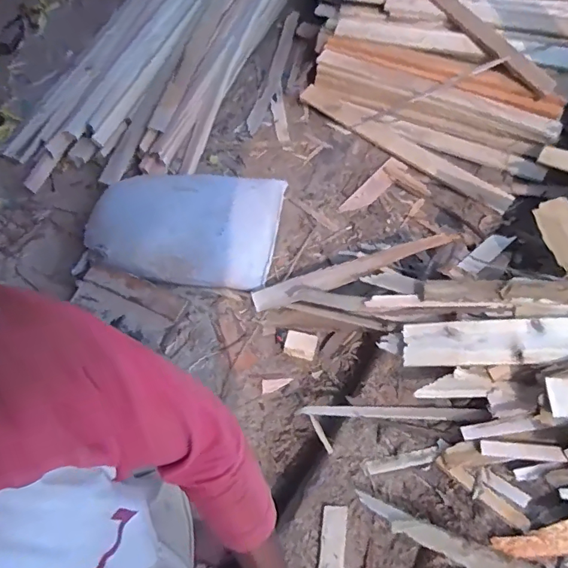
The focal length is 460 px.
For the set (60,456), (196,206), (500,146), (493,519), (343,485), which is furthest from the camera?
(500,146)

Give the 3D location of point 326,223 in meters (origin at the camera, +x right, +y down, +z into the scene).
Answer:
(0.176, -0.251, 1.904)

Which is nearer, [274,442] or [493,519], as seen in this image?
[493,519]

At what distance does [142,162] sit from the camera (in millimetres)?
2085

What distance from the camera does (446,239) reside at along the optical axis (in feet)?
5.166

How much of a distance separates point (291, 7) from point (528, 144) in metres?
1.466

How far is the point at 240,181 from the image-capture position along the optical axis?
1951 mm

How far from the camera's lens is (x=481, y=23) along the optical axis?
6.865 feet

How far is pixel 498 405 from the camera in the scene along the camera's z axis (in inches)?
44.24

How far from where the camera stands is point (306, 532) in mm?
1111

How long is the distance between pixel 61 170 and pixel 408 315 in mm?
1790

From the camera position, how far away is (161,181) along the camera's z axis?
6.545ft

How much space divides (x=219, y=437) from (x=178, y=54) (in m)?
2.347

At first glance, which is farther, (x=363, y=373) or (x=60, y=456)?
(x=363, y=373)

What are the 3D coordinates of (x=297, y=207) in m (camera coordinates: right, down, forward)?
(0.059, -0.332, 1.989)

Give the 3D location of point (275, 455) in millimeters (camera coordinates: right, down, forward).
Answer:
(-27, 505, 1356)

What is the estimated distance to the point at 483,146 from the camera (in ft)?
6.853

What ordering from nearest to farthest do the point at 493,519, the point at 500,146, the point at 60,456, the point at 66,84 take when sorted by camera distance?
the point at 60,456
the point at 493,519
the point at 500,146
the point at 66,84

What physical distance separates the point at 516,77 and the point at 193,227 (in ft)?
5.009

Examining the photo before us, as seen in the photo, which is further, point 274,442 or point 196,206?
point 196,206

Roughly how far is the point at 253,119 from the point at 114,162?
2.403 ft

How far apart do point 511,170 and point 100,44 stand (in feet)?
7.121

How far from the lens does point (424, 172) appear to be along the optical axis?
82.38 inches
